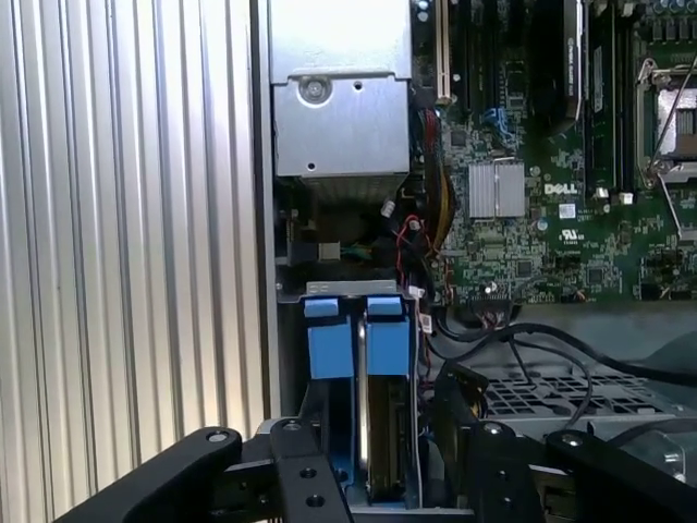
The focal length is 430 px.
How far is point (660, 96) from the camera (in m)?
0.341
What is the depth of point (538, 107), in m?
0.315
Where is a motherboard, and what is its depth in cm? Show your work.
Position in the image: (572, 215)
Opposite edges: (554, 39), (554, 301)
Span in pixels = 301 - 39 = 262 px
Actual span ~ 19.4 cm
Distance from the camera = focal length * actual span / span in pixels = 430 * 19.4 / 262 = 31.8 cm
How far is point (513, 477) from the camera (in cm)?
9.1
